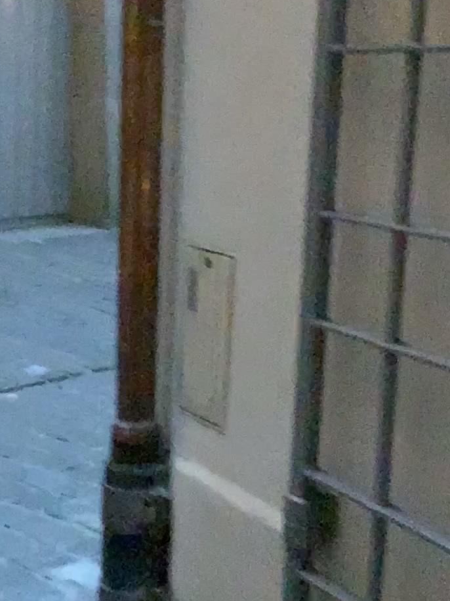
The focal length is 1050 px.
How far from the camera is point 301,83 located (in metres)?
1.53

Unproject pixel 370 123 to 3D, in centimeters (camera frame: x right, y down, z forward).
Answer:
(19, -23, 137)

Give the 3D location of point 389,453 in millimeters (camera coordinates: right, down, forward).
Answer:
(224, 207, 1424)

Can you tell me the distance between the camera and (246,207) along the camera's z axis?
5.47 ft

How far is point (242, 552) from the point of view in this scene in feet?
5.63

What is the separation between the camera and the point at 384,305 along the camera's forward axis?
138cm

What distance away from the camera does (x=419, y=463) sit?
1381 mm

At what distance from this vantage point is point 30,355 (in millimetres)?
4113

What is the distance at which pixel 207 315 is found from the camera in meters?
1.79

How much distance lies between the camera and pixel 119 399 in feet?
6.06

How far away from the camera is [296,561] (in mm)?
1621
